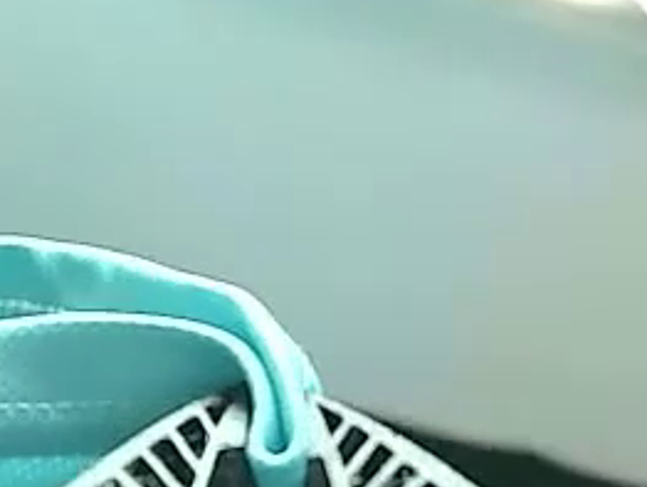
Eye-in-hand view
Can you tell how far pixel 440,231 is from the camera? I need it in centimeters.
44.6 centimeters
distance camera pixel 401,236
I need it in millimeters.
451 millimeters
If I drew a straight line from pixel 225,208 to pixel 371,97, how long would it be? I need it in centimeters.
8.2 centimeters
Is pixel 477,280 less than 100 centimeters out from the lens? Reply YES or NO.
YES
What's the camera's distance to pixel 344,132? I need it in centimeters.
42.7 centimeters
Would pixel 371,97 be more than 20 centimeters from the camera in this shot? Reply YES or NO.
YES
